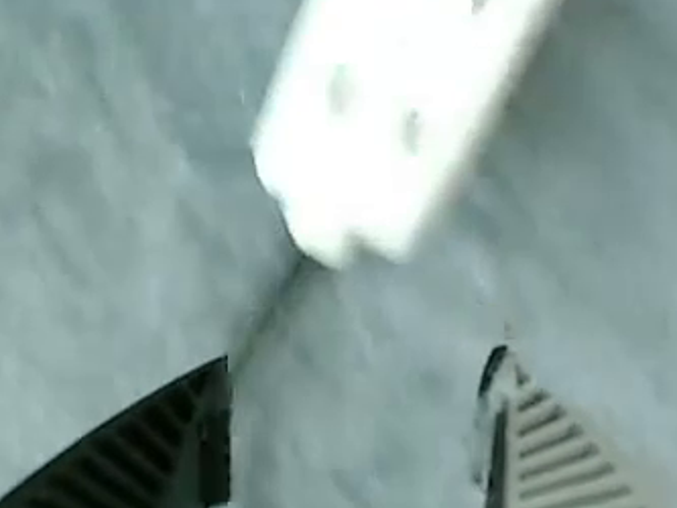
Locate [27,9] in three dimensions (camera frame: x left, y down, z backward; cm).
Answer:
(5.3, -4.2, -15.3)

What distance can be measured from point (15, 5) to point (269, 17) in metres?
0.044

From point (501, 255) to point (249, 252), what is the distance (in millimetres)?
45

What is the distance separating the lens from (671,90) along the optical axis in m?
0.148

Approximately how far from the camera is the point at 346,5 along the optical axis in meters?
0.132

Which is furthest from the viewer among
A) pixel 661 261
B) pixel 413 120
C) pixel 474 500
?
pixel 474 500

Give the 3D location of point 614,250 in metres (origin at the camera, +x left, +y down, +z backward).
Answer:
(-0.047, -0.001, -0.159)

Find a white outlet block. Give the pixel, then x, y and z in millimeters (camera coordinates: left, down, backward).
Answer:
[409,59], at (-10, -28, -132)

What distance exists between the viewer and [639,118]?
0.494ft

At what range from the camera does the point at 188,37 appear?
0.499 ft

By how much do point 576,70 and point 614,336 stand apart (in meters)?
0.048

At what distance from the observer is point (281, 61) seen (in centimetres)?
15.2

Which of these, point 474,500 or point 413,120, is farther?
point 474,500

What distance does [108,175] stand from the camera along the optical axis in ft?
0.535

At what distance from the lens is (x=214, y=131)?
0.158 m

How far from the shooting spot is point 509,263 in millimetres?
162
